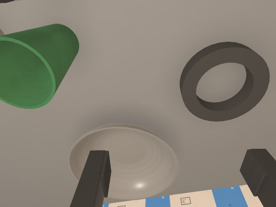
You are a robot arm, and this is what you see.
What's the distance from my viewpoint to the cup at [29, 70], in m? 0.23 meters.
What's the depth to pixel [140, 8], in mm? 237 millimeters.
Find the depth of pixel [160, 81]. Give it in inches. 11 inches.
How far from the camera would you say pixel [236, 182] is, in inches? 16 inches.
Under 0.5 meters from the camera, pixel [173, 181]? Yes.
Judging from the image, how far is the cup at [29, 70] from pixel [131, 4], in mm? 147 millimeters.
